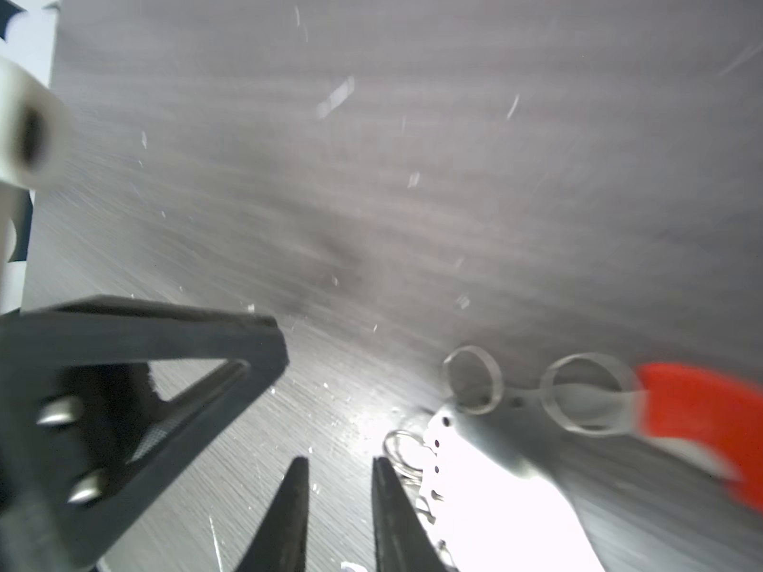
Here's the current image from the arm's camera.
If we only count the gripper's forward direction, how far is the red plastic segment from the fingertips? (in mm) approximately 6 mm
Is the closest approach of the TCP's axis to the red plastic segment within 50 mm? no
